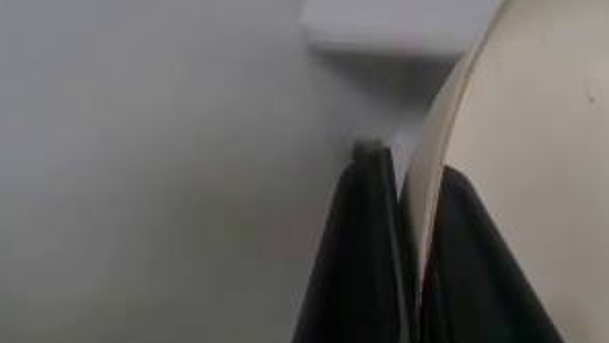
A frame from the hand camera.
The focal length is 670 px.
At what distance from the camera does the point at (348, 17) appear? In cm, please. Roughly 39.0 cm.
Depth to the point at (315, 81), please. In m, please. Roughly 0.393 m.
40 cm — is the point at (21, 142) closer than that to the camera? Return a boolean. True
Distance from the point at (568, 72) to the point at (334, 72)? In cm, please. Roughly 28.4 cm.
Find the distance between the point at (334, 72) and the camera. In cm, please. Roughly 42.1 cm.
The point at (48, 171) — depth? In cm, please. Roughly 20.9 cm.
